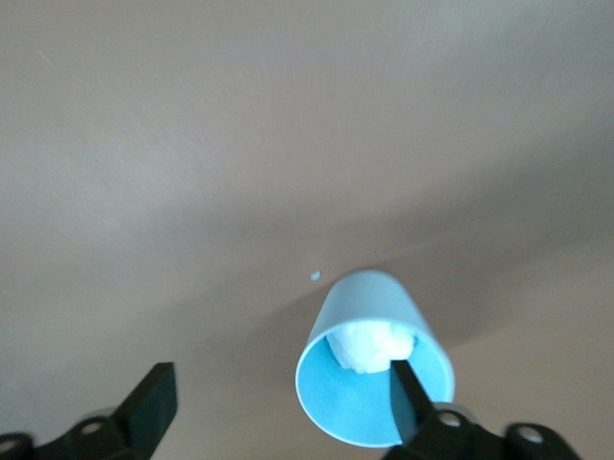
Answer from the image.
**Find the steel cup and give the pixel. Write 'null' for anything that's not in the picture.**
null

**what depth is pixel (263,362) at**
27.8 centimeters

**Find the distance between the blue cup and the camera. Write 'null' for anything that's not in the picture.**
22.3 centimeters

